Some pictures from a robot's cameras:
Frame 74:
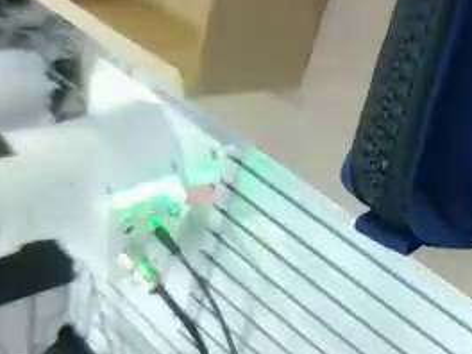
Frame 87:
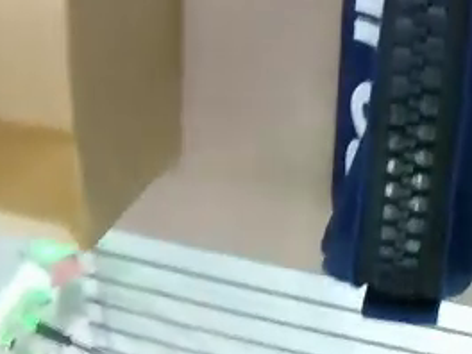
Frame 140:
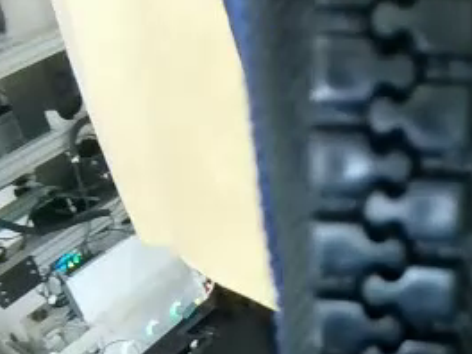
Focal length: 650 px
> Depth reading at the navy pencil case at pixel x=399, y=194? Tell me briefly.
I'd estimate 55 mm.
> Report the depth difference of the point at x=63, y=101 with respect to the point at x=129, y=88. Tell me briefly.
About 1669 mm.
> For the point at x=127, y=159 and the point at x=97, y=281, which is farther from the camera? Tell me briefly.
The point at x=97, y=281 is further away.
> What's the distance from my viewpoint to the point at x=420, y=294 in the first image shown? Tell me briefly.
Estimated at 503 mm.
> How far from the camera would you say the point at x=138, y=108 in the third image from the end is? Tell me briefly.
Approximately 681 mm.
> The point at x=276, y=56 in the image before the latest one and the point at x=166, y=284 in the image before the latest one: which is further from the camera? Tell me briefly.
The point at x=166, y=284 in the image before the latest one, by depth.
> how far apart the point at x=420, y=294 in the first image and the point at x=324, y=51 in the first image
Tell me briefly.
roughly 243 mm
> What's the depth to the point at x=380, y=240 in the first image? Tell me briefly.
Roughly 277 mm.
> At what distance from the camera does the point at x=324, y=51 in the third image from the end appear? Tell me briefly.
Depth: 360 mm.
